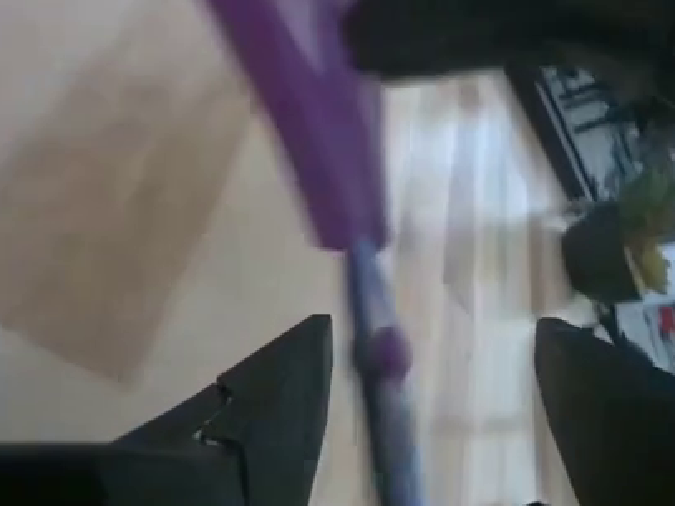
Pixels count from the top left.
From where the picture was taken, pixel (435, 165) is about 29.1 centimetres away.
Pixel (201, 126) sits 15.6 centimetres from the camera.
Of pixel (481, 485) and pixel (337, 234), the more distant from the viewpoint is pixel (481, 485).
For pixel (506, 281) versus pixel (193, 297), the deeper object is pixel (506, 281).
